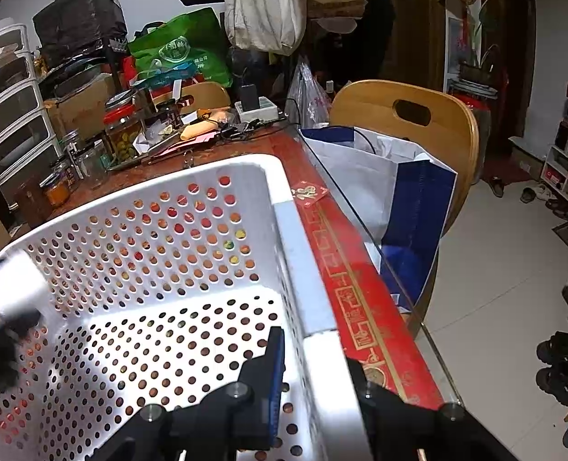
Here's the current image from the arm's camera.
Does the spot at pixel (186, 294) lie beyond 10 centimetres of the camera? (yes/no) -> yes
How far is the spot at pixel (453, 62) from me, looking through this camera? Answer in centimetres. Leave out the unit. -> 150.9
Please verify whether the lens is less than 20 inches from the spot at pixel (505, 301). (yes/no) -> no
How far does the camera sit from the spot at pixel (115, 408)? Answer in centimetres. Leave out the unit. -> 18.5
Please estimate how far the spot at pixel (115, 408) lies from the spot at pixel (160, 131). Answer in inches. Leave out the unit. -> 27.4
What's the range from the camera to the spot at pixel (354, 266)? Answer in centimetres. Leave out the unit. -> 29.2
